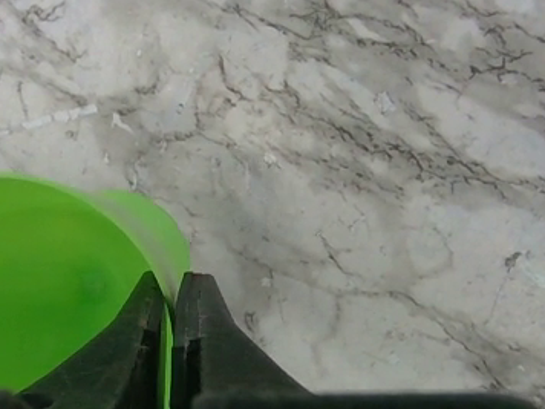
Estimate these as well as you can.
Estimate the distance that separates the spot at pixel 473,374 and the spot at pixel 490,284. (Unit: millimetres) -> 52
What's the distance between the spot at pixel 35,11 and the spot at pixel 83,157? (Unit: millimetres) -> 94
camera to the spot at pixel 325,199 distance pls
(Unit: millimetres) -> 331
